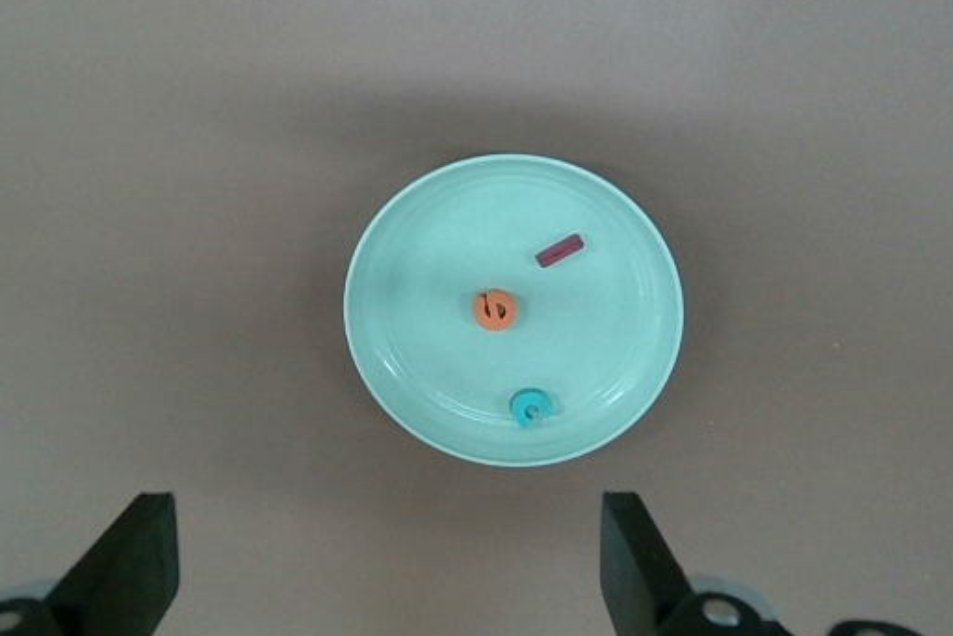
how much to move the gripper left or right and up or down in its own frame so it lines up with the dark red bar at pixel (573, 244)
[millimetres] Right by 89 millimetres and up by 34 millimetres
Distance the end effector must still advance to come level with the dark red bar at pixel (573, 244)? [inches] Approximately 10.2 inches
